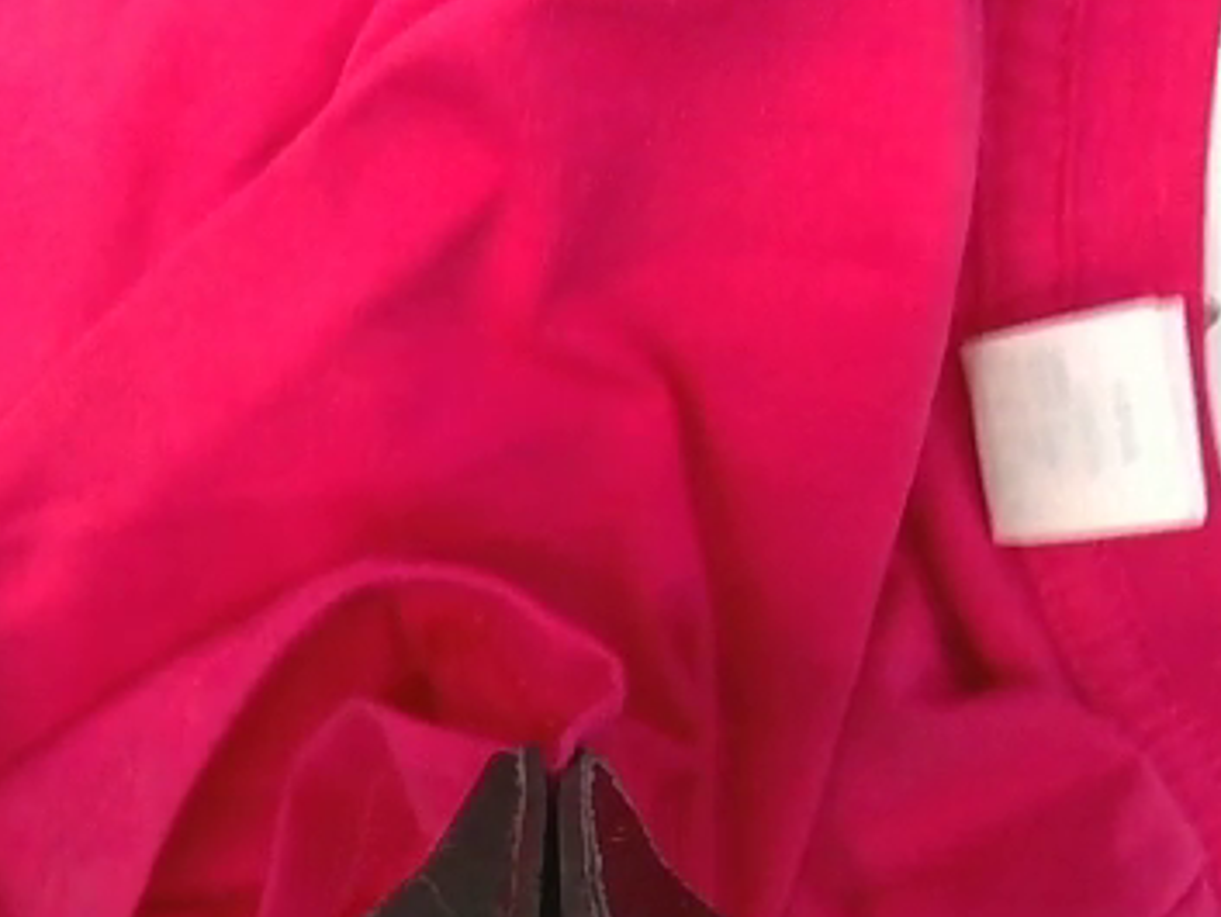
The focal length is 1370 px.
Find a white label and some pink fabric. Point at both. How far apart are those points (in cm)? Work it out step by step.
White label: at (1080, 403), depth ≈ 15.7 cm
Pink fabric: at (288, 299), depth ≈ 16.6 cm
Gap in the image plane ≈ 9.5 cm
Depth gap = 16.6 - 15.7 = 0.9 cm
Total distance = √(gap in the image plane² + depth gap²) = √(9.5² + 0.9²) = 9.5 cm
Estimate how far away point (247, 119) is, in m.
0.17
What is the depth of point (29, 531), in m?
0.18
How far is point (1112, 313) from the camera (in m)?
0.15
